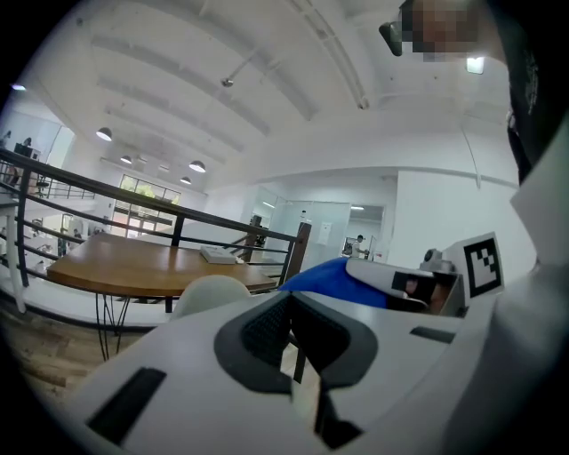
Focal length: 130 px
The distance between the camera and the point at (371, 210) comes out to 3.4 m.
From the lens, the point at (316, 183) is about 4.1 m away.
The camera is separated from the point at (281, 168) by 2.7 m.
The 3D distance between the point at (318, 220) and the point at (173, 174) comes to 6.2 m.
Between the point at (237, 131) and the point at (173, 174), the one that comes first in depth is the point at (237, 131).
